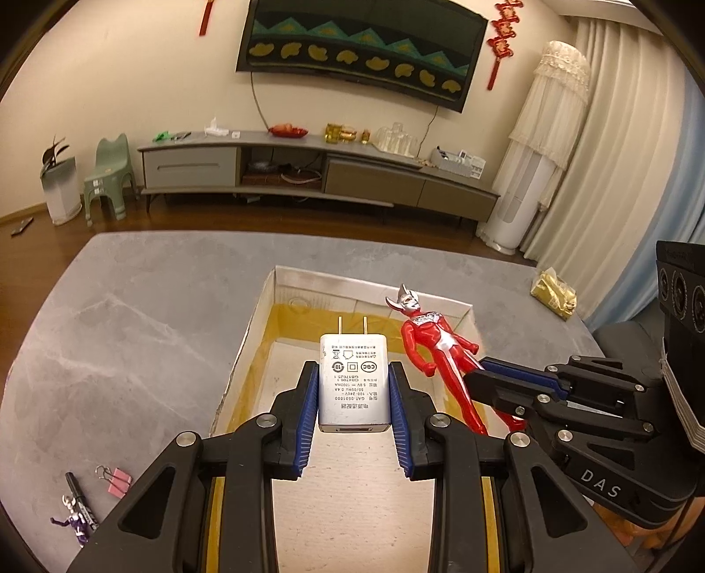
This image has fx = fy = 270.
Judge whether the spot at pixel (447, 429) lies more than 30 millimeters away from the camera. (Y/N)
Y

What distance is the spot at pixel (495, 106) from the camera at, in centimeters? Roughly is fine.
Roughly 141 centimeters from the viewpoint.

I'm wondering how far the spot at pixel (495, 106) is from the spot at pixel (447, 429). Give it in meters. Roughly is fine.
Looks like 2.24 meters.

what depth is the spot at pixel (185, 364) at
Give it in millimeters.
It's about 285 millimeters away.

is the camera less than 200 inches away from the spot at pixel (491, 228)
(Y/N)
Y

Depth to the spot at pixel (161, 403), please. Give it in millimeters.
Depth: 239 millimeters.

